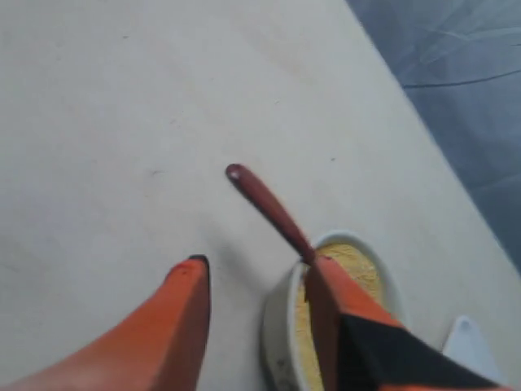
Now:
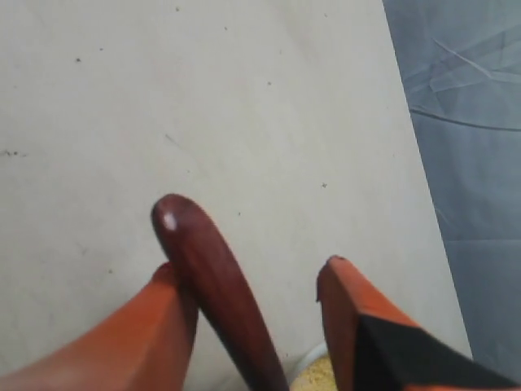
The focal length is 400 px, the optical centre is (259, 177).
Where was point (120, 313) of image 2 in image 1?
on the gripper
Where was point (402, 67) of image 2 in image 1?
[393, 53]
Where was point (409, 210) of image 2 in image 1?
[421, 163]
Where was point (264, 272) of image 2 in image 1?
[303, 214]
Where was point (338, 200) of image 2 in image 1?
[349, 164]
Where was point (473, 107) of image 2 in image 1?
[462, 68]
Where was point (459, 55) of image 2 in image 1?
[436, 30]
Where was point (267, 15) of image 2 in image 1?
[264, 57]
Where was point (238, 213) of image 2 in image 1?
[276, 180]
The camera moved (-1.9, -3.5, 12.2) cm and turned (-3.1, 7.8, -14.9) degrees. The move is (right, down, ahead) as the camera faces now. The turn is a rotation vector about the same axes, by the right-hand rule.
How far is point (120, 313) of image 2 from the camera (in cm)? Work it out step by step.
In image 1: it moves with the camera, so can't triangulate
Depth ≈ 8.3 cm
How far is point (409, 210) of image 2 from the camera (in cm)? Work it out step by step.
In image 1: (421, 163)
Lens distortion: small
With the camera's turn undone = (421, 163) rotated by (3.1, -7.8, 14.9) degrees = (362, 176)
Disparity in x = 362 - 409 = -47 px
Pixels from centre = 362 - 259 = 103 px
Depth = (focal length × move right - pixels from centre × move ahead) / disparity = (400 × (-1.9) - 103 × 12.2) / (-47) = (-760 - 1256.6) / (-47) = -2016.6 / (-47) = 42.9 cm
